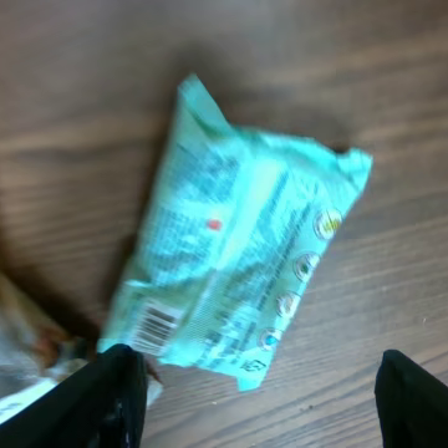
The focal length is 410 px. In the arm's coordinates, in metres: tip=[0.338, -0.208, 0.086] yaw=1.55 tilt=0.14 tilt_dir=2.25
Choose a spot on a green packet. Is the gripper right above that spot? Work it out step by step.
Green packet: pixel (258, 191)
Going straight down, the gripper lands at: (235, 244)
Offset right in the picture ≈ 0.009 m
Offset up in the picture ≈ 0.023 m
Picture right, in the arm's axes = (cos(yaw), sin(yaw)) = (cos(1.55), sin(1.55)) = (0.021, 1.000)
Picture up, in the arm's axes = (-sin(yaw), cos(yaw)) = (-1.000, 0.021)
Move = offset right * picture right + offset up * picture up = 0.009 * (0.021, 1.000) + 0.023 * (-1.000, 0.021) = (-0.023, 0.009) m
Target = tip + move = (0.338, -0.208) + (-0.023, 0.009) = (0.315, -0.199) m
Length of the move = sqrt((-0.023)^2 + 0.009^2) = 0.025 m
Lined up (within 0.02 m)? 0.025 >= 0.02, so no
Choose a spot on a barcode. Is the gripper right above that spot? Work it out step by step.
Barcode: pixel (158, 324)
Going straight down, the gripper lands at: (235, 244)
Offset right in the picture ≈ -0.032 m
Offset up in the picture ≈ -0.035 m
Picture right, in the arm's axes = (cos(yaw), sin(yaw)) = (cos(1.55), sin(1.55)) = (0.021, 1.000)
Picture up, in the arm's axes = (-sin(yaw), cos(yaw)) = (-1.000, 0.021)
Move = offset right * picture right + offset up * picture up = -0.032 * (0.021, 1.000) + (-0.035) * (-1.000, 0.021) = (0.034, -0.033) m
Target = tip + move = (0.338, -0.208) + (0.034, -0.033) = (0.372, -0.241) m
Length of the move = sqrt(0.034^2 + (-0.033)^2) = 0.047 m
Lined up (within 0.02 m)? 0.047 >= 0.02, so no
